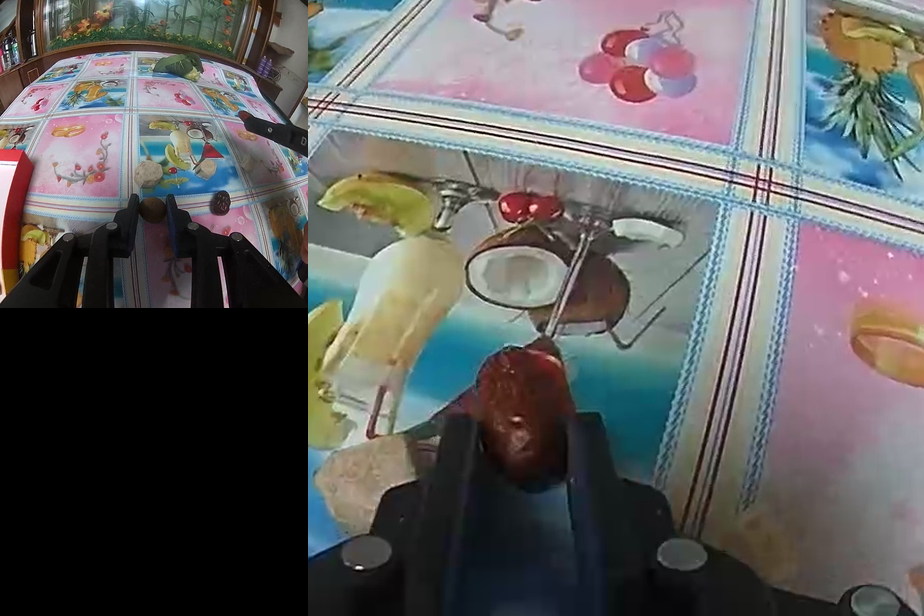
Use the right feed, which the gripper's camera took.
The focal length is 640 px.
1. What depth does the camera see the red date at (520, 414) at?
About 12.1 cm from the camera.
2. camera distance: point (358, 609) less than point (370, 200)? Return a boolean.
True
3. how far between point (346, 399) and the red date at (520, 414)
My estimate is 4.4 cm.
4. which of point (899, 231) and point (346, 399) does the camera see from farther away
Farther: point (899, 231)
